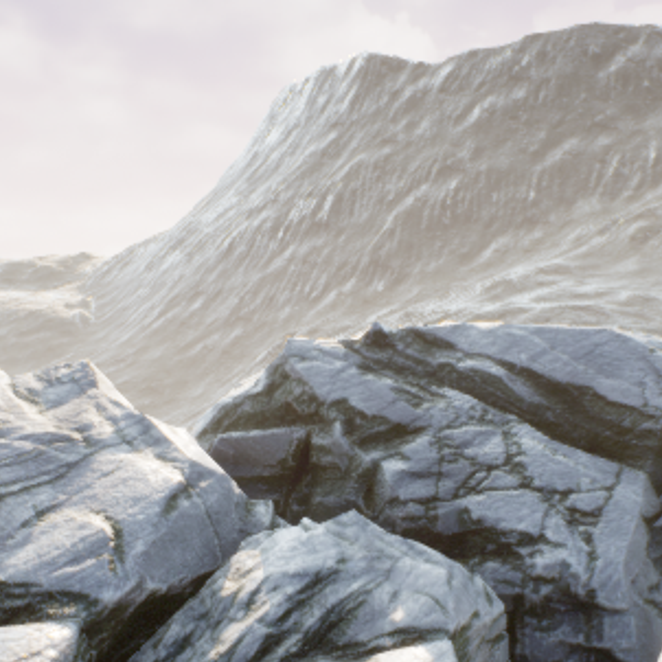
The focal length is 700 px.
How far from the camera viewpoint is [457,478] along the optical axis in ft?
55.2

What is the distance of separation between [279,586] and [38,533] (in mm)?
4954

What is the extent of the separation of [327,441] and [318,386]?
1.81 meters

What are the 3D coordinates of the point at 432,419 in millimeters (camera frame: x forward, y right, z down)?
(18657, 2719, 2494)

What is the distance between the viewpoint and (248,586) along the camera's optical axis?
13.1m

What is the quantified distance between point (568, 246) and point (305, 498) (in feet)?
201

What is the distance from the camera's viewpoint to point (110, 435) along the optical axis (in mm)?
16846

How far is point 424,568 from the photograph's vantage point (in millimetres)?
13229

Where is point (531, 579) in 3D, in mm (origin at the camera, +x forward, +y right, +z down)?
(14479, 4266, 5369)

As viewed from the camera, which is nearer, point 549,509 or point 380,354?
point 549,509

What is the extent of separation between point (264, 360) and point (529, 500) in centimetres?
6217

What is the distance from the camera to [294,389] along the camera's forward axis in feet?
68.7

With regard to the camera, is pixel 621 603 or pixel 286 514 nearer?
pixel 621 603

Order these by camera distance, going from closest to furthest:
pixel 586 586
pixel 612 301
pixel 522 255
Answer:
pixel 586 586, pixel 612 301, pixel 522 255

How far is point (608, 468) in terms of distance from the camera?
16.8 m

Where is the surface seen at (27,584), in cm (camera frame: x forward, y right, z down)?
(1200, -544, 459)

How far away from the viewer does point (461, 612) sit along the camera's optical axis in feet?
39.9

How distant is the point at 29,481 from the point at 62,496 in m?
0.98

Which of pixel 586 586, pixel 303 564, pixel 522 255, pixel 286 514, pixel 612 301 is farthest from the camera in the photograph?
pixel 522 255

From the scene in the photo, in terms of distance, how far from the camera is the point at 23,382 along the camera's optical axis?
1900 centimetres

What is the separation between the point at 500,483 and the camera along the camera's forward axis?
647 inches

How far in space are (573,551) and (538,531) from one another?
33.1 inches
